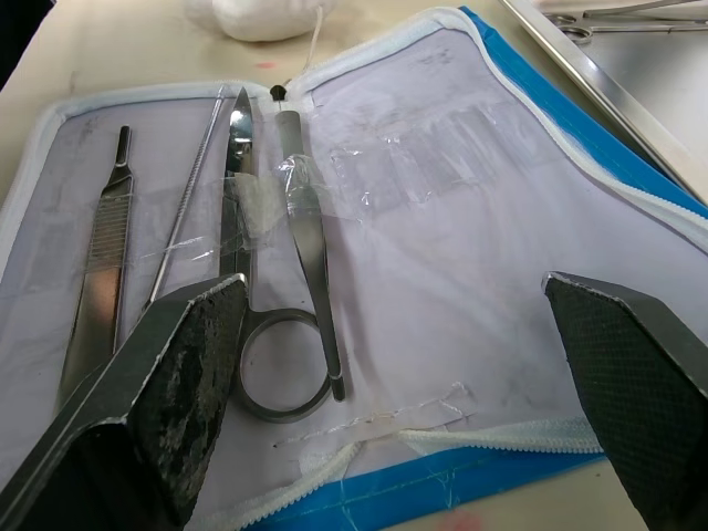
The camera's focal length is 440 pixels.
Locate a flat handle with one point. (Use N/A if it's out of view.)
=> (97, 282)
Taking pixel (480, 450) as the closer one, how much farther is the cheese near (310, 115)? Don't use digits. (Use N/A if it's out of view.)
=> N/A
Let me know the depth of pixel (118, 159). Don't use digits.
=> one hundred thirty-seven millimetres
